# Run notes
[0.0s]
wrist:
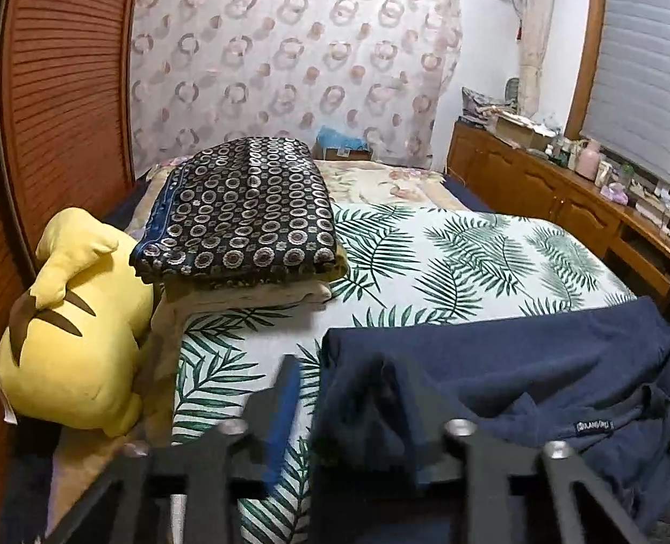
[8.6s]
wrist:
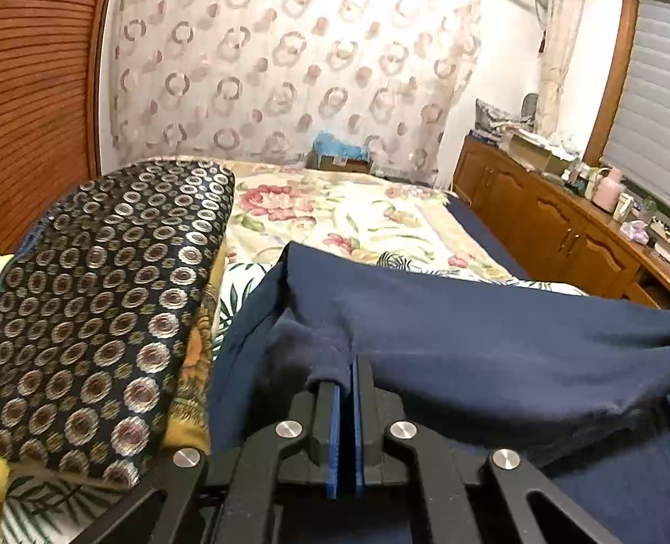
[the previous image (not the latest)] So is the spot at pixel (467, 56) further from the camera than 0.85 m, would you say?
Yes.
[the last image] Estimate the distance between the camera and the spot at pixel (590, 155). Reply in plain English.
That's 1.45 m.
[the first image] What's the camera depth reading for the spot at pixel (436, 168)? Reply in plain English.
Maybe 2.40 m.
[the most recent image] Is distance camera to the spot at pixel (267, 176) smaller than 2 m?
Yes.
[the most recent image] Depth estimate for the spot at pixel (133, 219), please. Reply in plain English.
About 0.21 m from the camera.
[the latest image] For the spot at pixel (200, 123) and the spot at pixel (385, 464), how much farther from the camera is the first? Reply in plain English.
Depth difference is 1.63 m.
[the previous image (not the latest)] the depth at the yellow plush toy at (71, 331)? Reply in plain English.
Around 0.32 m.
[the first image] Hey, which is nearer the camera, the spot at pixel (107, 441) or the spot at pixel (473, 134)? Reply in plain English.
the spot at pixel (107, 441)
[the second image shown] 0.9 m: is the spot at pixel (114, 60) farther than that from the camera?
Yes.
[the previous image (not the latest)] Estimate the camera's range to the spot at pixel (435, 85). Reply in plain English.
Close to 1.98 m.
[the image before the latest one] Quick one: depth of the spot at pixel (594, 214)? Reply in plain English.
It's 1.21 m away.
